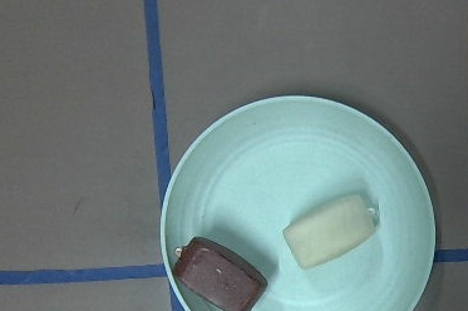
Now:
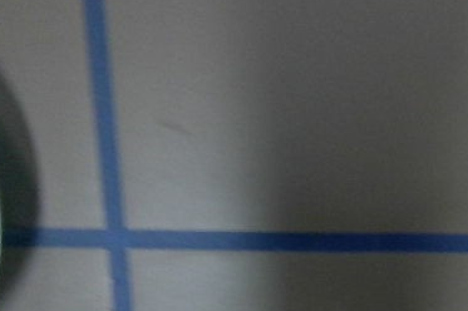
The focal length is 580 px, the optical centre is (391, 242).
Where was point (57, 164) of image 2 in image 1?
[451, 208]
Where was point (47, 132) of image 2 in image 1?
[446, 188]
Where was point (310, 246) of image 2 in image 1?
out of view
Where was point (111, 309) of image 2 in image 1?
out of view
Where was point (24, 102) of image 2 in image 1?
[433, 171]
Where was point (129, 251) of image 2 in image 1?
out of view
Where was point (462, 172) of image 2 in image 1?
out of view
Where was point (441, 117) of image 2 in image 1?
out of view
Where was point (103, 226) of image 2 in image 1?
out of view
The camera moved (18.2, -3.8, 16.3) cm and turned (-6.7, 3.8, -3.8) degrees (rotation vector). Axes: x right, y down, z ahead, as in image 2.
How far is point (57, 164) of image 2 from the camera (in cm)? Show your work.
Match in image 1: (451, 208)
Lens distortion: small
Without the rotation = (451, 208) rotated by (6.7, -3.8, 3.8) degrees = (417, 142)
Disparity in x = 417 - 57 = 360 px
Pixels from centre = 417 - 391 = 26 px
Depth = (focal length * move right - pixels from centre * move ahead) / disparity = (580 * 18.2 - 26 * 16.3) / 360 = (10556 - 423.8) / 360 = 10132.2 / 360 = 28.1 cm
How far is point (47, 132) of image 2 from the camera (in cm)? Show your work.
Match in image 1: (446, 188)
Lens distortion: small
Without the rotation = (446, 188) rotated by (6.7, -3.8, 3.8) degrees = (414, 121)
Disparity in x = 414 - 47 = 367 px
Pixels from centre = 414 - 391 = 23 px
Depth = (focal length * move right - pixels from centre * move ahead) / disparity = (580 * 18.2 - 23 * 16.3) / 367 = (10556 - 374.9) / 367 = 10181.1 / 367 = 27.7 cm
